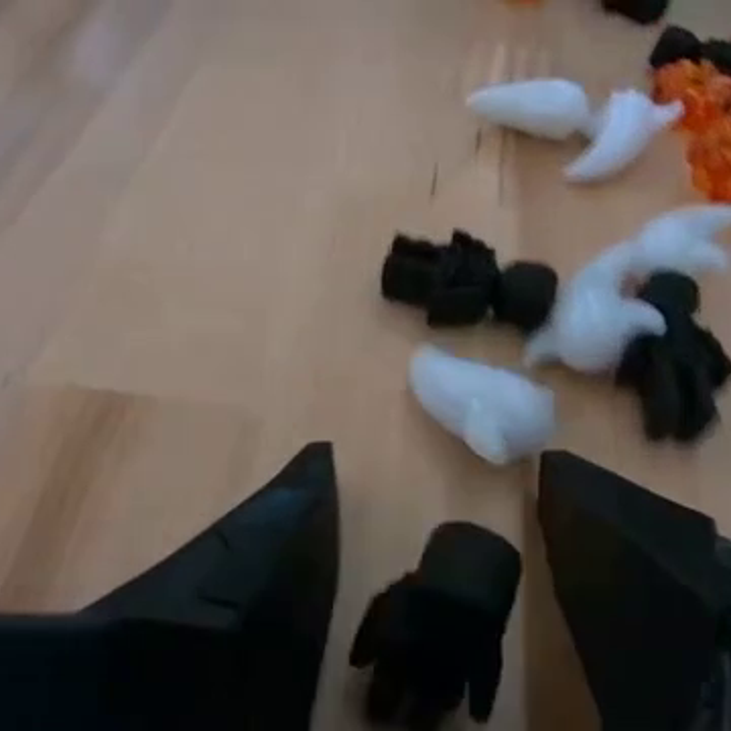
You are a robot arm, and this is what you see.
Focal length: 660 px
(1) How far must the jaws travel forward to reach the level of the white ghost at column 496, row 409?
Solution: 0.5 centimetres
